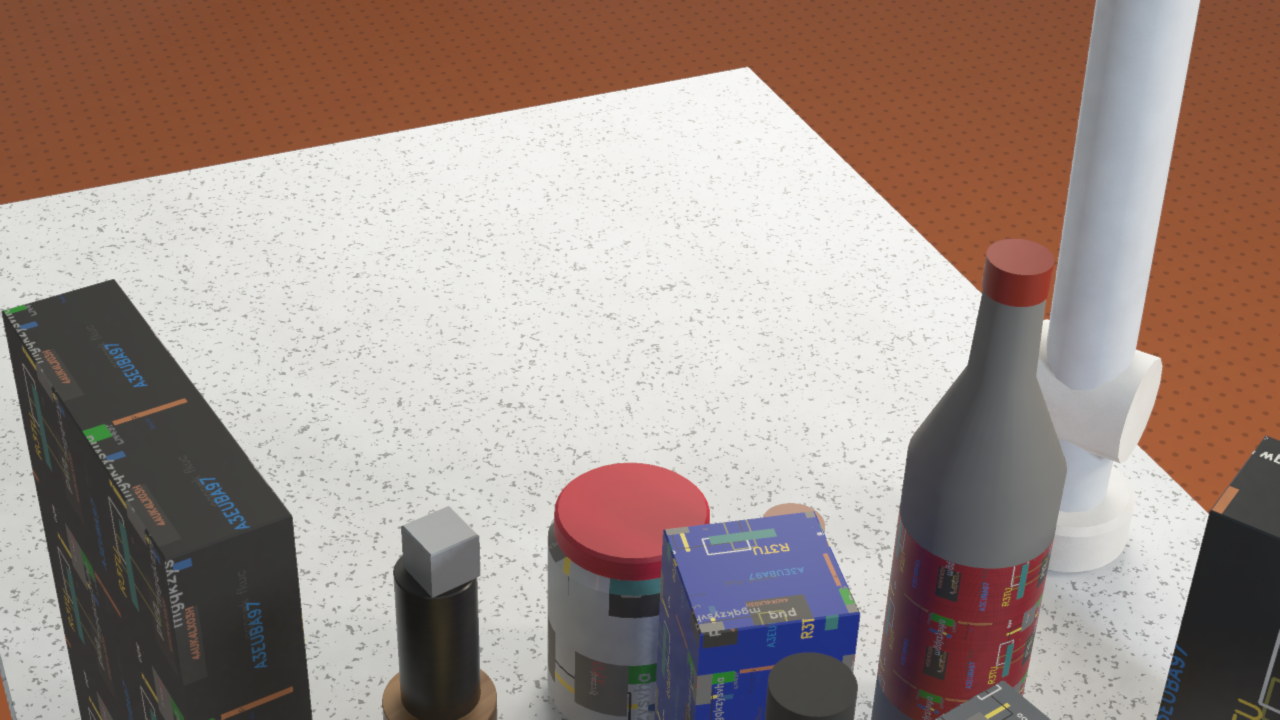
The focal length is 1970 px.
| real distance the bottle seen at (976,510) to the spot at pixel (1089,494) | 25.5 cm. |
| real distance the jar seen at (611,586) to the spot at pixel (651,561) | 2.5 cm. |
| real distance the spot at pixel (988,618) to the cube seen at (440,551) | 26.7 cm. |
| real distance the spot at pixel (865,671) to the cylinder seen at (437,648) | 27.0 cm. |
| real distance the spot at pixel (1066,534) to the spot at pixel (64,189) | 230.4 cm. |
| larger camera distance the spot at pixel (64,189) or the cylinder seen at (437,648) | The spot at pixel (64,189). |
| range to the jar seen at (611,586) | 97.9 cm. |
